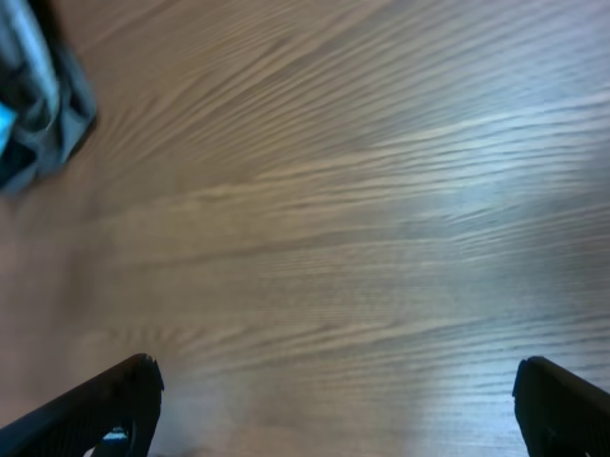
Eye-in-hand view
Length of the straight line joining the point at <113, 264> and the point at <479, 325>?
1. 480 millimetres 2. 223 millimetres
1
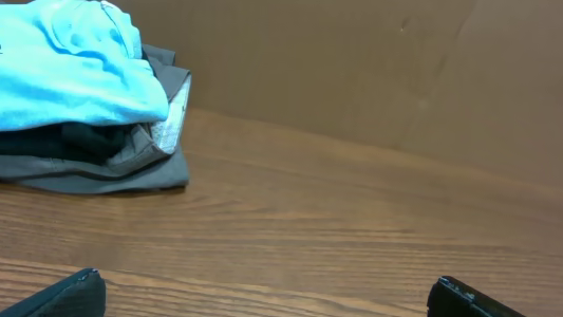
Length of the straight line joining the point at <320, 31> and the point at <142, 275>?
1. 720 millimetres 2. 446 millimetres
2
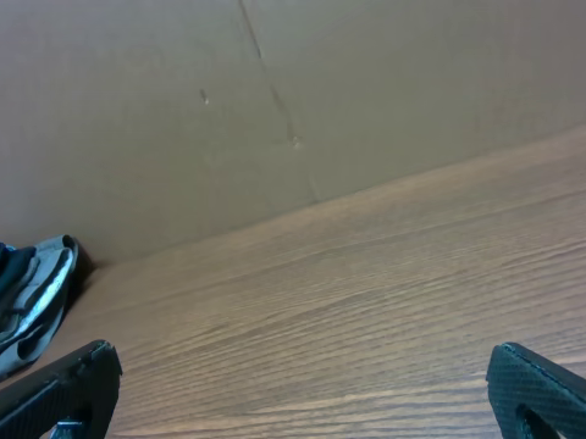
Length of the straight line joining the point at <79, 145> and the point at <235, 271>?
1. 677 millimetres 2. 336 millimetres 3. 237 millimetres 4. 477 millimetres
2
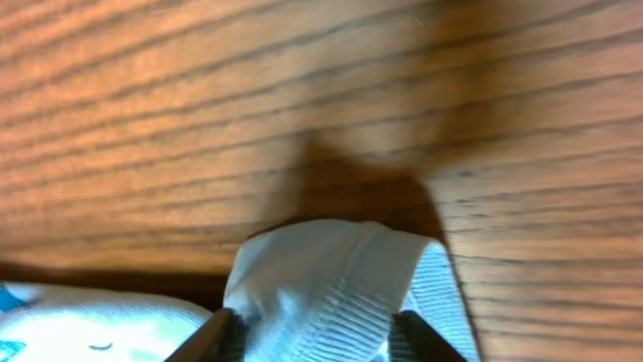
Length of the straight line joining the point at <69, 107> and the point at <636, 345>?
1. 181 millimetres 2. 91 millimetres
1
